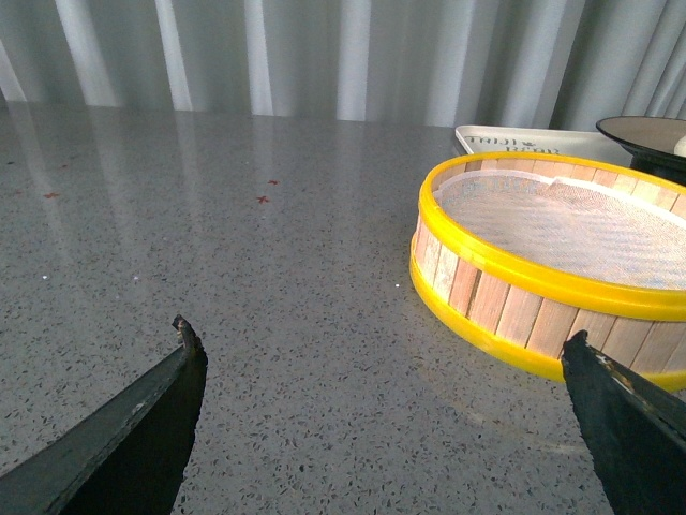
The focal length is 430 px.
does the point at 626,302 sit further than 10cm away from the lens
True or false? True
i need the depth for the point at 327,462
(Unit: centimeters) 19.5cm
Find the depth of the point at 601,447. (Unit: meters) 0.086m
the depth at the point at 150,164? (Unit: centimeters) 50.9cm
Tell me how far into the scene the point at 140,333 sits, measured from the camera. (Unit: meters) 0.262m
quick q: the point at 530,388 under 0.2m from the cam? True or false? False
